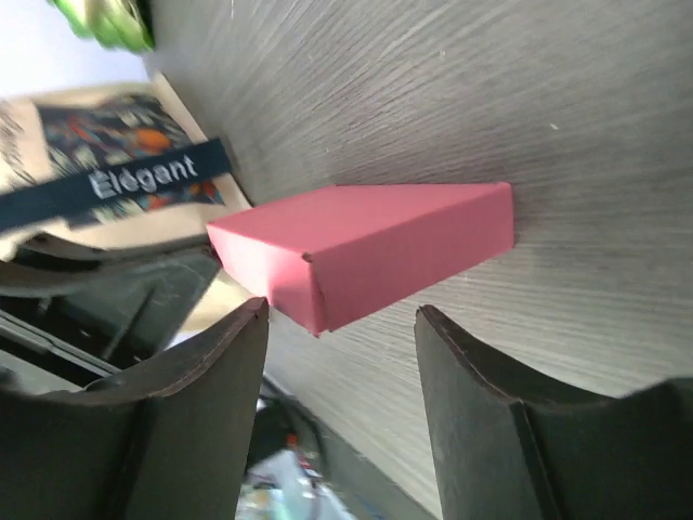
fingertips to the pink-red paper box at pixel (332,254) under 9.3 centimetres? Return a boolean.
true
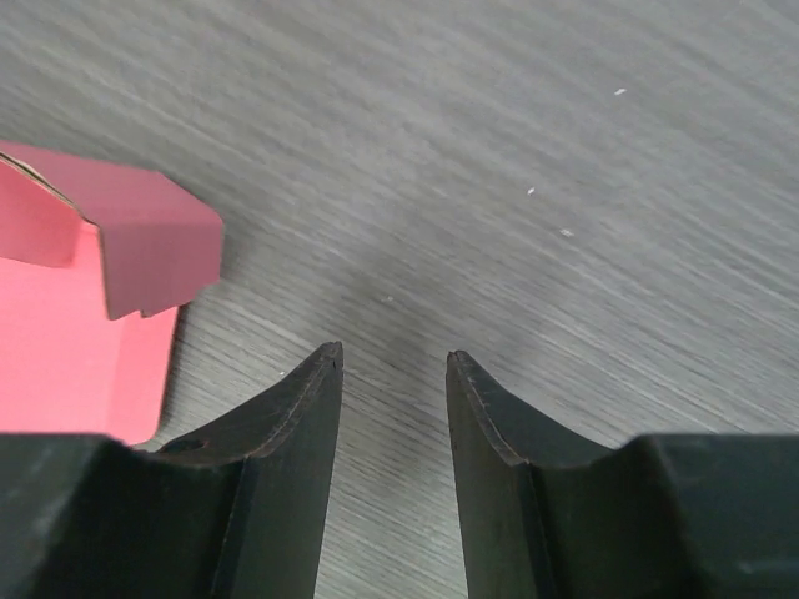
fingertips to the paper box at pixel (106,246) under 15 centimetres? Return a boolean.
true
